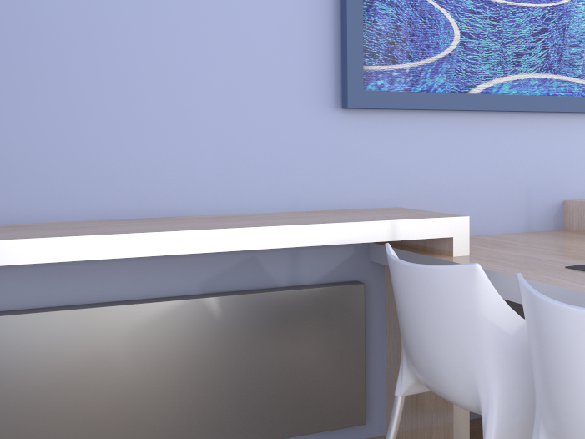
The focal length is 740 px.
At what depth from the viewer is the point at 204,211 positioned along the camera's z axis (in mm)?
2442

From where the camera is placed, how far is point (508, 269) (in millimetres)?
1977

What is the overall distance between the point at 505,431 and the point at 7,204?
1.53 m

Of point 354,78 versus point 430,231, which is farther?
point 354,78

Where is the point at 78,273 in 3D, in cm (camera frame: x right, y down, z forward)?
(-66, 16, 232)

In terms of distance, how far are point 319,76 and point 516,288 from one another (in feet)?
3.50

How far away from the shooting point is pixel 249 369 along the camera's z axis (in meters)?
2.45

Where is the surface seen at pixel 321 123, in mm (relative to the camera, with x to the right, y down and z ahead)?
(102, -332, 2561)

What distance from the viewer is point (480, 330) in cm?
165

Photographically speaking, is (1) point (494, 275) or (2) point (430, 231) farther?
(2) point (430, 231)

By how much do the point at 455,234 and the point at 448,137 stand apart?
0.61m

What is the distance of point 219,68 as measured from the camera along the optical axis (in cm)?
242

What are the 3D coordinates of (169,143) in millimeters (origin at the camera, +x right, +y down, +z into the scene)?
(-391, -245, 2386)

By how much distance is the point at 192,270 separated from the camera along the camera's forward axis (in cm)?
244

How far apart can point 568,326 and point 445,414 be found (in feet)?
3.80

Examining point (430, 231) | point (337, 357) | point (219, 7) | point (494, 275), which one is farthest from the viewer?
point (337, 357)

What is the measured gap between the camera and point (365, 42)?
8.27 ft

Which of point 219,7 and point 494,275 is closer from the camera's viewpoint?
point 494,275

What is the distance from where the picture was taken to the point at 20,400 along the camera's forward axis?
87.3 inches

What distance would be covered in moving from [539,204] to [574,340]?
5.75 feet

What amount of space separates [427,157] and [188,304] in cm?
103

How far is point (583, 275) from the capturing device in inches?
73.3

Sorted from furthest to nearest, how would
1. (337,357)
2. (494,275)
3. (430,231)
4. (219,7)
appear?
(337,357) > (219,7) > (430,231) > (494,275)
